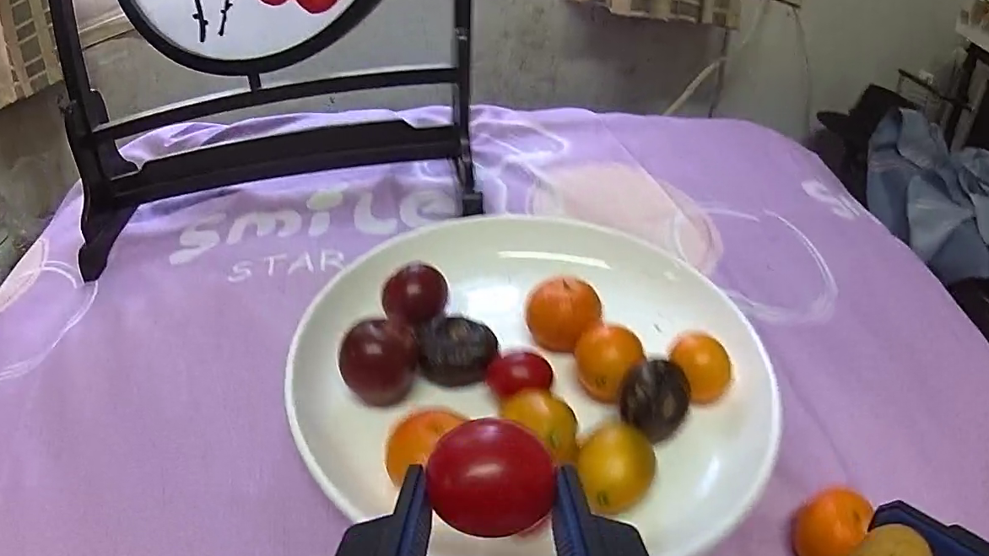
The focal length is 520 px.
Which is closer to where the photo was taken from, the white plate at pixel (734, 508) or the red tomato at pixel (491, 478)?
The red tomato.

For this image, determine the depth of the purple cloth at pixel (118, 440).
~0.241 metres.

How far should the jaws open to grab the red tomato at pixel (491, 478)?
~0.029 metres.

